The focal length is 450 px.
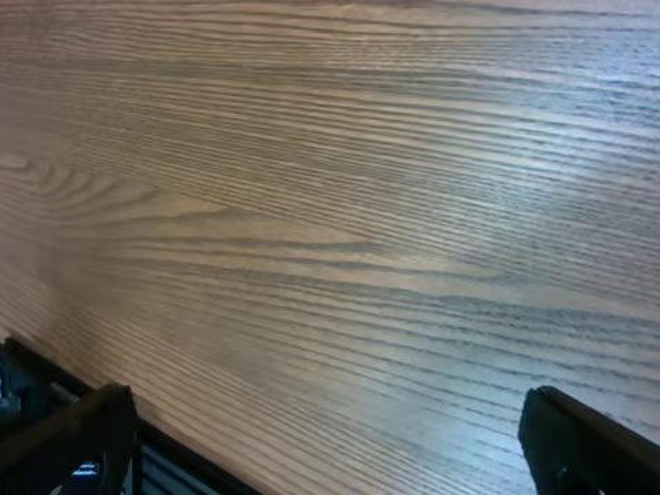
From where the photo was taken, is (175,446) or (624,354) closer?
(624,354)

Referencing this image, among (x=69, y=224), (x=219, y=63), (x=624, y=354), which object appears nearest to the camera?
(x=624, y=354)

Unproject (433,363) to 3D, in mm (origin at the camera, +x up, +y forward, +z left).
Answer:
(-63, 243, -56)

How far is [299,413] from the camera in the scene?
29.6cm

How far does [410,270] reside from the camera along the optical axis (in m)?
0.241

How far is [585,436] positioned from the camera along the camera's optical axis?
0.073 meters

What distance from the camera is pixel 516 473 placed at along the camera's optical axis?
0.749 ft

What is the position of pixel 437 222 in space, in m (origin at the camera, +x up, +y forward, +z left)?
(0.013, 0.229, -0.055)

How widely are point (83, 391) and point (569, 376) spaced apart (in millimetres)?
405

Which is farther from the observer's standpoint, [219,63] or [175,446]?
[175,446]

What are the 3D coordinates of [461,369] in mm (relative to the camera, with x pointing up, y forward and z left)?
(-64, 235, -69)

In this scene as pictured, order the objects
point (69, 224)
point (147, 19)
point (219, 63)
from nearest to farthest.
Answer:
point (219, 63), point (147, 19), point (69, 224)

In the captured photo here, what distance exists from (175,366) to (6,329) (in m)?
0.282

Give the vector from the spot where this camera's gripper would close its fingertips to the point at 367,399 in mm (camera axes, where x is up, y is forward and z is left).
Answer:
(-56, 172, -23)

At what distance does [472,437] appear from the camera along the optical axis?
0.779ft

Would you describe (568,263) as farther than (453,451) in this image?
No

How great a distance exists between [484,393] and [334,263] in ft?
0.352

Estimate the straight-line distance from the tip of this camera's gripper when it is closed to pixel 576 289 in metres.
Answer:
0.156

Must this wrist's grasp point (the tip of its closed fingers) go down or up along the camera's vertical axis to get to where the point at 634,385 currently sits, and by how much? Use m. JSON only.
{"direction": "down", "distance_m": 0.026}

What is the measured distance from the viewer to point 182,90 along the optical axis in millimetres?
305

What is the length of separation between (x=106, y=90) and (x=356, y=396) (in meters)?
0.297

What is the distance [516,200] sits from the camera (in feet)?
0.685

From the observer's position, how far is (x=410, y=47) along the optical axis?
222mm

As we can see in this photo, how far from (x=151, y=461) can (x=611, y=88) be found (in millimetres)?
397

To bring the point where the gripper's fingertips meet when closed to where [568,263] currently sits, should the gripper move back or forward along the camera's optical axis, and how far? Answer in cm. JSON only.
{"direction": "forward", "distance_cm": 10.7}

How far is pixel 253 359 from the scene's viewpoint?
0.310 metres
